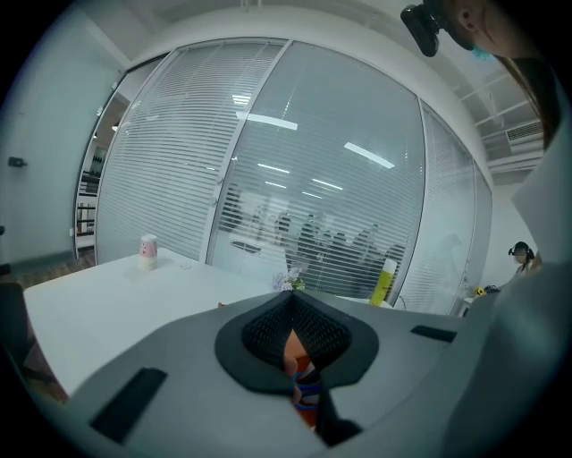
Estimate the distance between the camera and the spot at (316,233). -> 583 mm from the camera.
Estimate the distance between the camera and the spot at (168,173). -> 505 mm from the camera.
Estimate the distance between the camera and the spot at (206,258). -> 543 mm from the camera.
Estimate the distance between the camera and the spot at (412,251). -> 622 mm from the camera.
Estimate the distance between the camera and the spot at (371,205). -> 591 mm from the camera.
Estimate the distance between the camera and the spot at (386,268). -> 503 mm from the camera.
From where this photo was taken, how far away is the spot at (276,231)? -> Approximately 571 mm.
